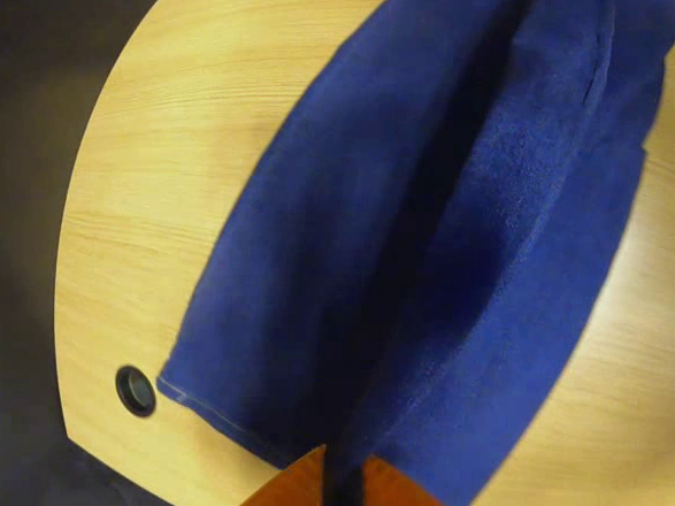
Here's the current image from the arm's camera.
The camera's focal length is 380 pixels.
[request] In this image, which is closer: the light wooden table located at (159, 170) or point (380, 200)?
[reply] point (380, 200)
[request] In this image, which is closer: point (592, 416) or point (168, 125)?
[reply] point (592, 416)
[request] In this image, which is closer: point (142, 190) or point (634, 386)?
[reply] point (634, 386)
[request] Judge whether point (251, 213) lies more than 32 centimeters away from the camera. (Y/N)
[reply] N
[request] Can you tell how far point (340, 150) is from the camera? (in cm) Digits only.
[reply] 22.5
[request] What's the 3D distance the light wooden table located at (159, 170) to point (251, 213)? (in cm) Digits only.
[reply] 12.7
